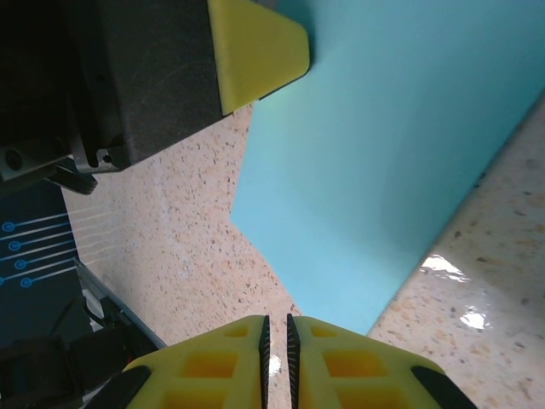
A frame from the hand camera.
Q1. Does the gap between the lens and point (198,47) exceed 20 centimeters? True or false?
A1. False.

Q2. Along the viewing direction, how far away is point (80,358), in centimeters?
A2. 38.5 centimeters.

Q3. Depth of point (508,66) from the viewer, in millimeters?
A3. 79 millimeters.

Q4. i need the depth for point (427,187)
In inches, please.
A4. 3.9 inches.

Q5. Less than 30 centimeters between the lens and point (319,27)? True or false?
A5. True.

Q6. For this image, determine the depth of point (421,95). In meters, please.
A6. 0.095 meters.

